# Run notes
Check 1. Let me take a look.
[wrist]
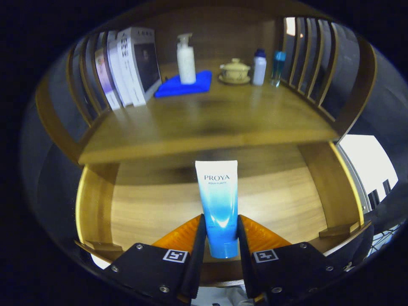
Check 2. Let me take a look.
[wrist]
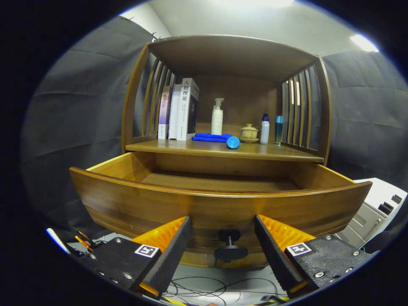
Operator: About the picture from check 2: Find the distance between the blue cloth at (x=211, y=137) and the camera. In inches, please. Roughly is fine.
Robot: 20 inches
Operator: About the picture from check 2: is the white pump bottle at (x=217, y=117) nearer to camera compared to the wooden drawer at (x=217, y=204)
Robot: nope
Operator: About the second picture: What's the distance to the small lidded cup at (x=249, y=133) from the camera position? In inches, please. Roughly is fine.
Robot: 20 inches
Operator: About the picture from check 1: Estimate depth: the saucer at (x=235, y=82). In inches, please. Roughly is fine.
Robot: 12 inches
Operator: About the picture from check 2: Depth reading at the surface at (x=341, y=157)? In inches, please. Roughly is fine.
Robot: 27 inches
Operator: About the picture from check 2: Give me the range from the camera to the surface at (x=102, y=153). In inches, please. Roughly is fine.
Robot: 29 inches
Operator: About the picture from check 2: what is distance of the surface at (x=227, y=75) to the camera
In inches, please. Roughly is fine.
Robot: 23 inches
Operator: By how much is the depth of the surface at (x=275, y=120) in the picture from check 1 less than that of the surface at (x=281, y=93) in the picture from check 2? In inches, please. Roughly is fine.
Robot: 13 inches
